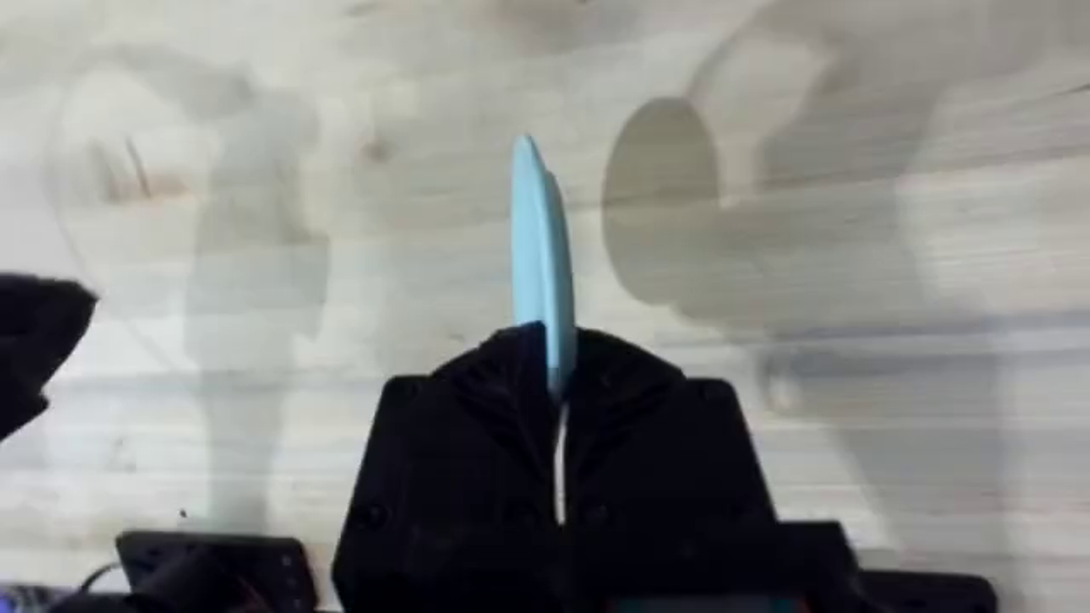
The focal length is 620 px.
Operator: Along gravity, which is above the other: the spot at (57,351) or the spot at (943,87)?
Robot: The spot at (57,351)
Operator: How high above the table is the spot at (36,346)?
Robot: 18.2 cm
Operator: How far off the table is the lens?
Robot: 36.8 cm
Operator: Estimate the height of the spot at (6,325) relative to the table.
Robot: 18.3 cm
